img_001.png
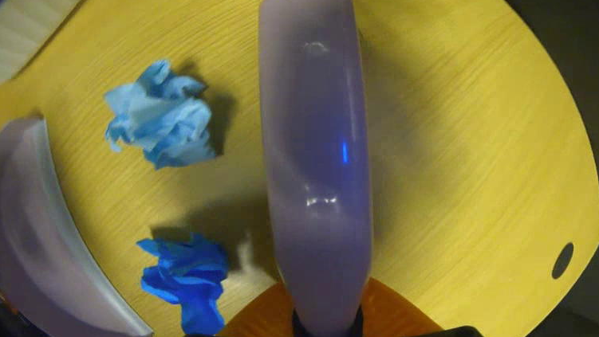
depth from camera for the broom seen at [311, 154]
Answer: Roughly 81 mm
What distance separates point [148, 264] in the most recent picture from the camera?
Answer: Roughly 133 mm
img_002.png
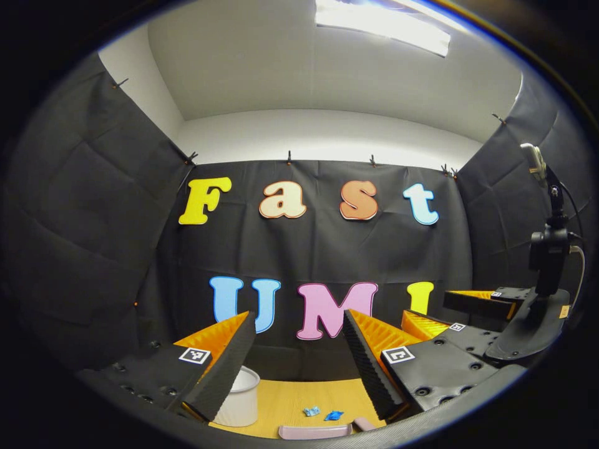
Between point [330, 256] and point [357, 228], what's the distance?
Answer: Roughly 189 mm
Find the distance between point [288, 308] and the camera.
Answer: Roughly 700 mm
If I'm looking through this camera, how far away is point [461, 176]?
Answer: Roughly 983 mm
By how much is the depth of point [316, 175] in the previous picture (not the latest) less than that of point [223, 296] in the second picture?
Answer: 647 mm
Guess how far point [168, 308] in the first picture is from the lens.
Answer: Roughly 138 mm
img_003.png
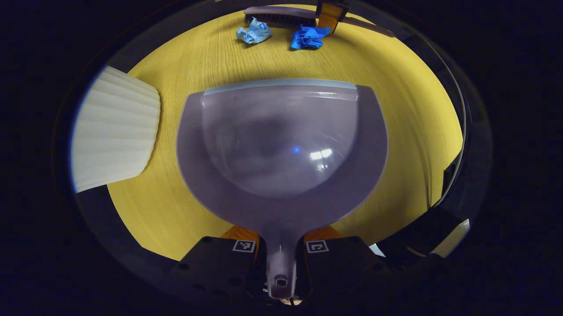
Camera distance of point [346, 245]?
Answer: Roughly 65 mm
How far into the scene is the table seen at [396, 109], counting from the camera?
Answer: Roughly 159 mm
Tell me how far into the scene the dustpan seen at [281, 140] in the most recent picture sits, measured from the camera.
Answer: Roughly 141 mm
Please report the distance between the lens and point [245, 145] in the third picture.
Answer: Roughly 142 mm
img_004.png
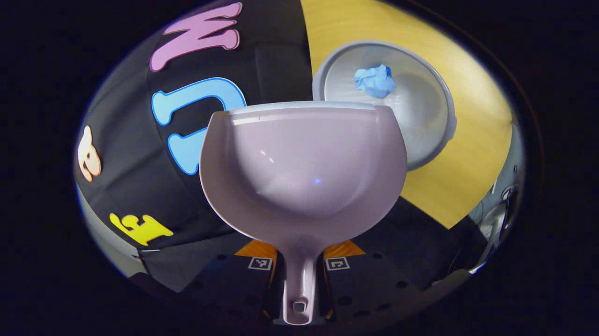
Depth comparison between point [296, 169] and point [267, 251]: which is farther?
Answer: Point [296, 169]
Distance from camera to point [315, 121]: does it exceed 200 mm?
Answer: No
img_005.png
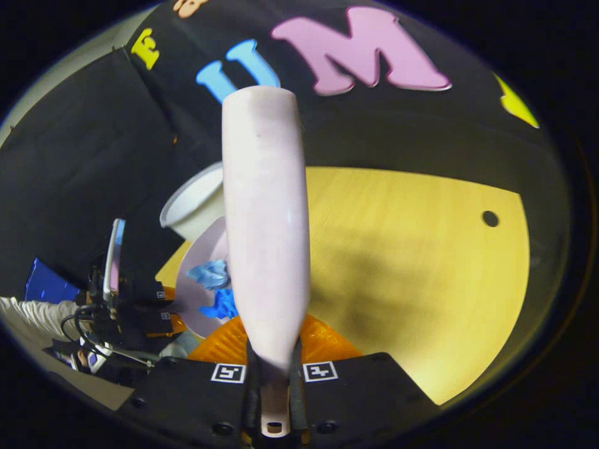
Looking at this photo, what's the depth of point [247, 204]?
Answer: Roughly 78 mm
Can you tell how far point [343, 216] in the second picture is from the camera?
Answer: Roughly 866 mm
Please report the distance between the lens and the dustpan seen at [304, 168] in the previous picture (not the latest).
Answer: Roughly 135 mm
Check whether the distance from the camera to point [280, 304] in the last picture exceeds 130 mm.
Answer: No
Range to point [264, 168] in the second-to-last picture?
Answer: Roughly 137 mm
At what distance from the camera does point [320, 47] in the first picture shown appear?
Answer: Roughly 78 mm
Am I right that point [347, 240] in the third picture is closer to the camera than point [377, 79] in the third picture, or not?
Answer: Yes
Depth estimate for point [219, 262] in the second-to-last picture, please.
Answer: Roughly 61 mm
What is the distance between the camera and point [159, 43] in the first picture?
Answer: Roughly 118 mm
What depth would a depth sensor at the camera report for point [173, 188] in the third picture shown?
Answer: Roughly 157 mm
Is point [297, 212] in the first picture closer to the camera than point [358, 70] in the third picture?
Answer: Yes
